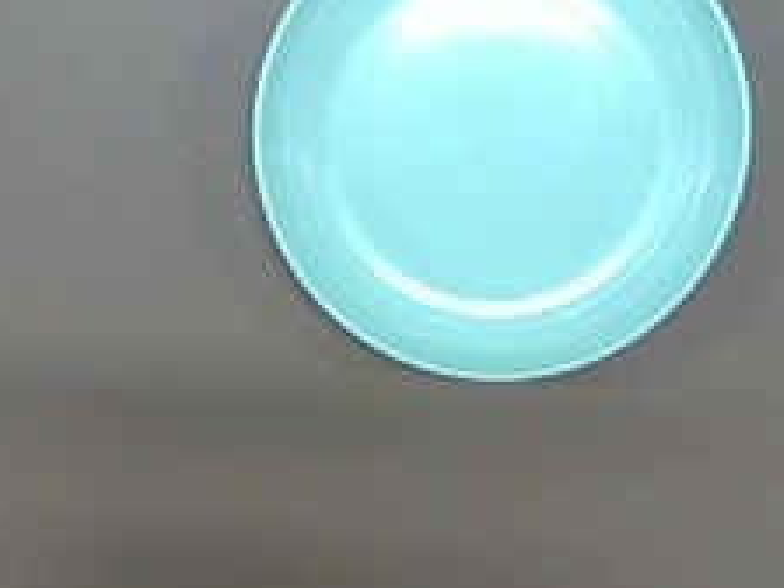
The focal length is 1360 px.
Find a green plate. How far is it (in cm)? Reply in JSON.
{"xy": [502, 92], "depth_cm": 55.6}
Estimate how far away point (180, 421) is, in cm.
58.5
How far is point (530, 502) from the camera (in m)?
0.590
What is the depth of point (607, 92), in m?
0.555
